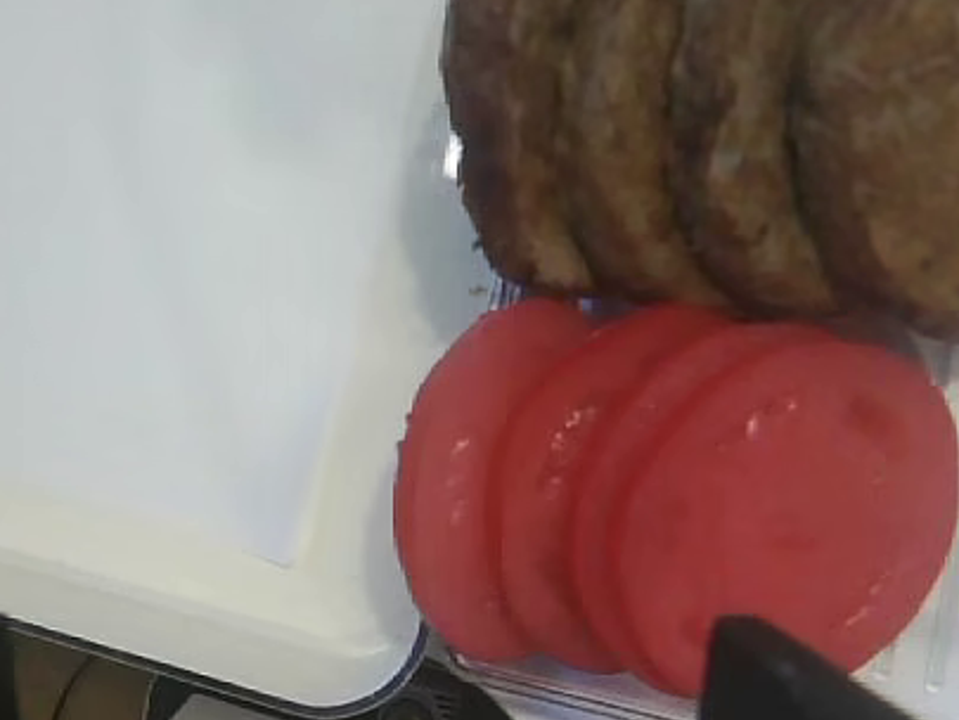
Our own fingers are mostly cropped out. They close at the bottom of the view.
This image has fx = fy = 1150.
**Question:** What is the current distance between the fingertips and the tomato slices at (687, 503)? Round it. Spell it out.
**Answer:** thirteen centimetres

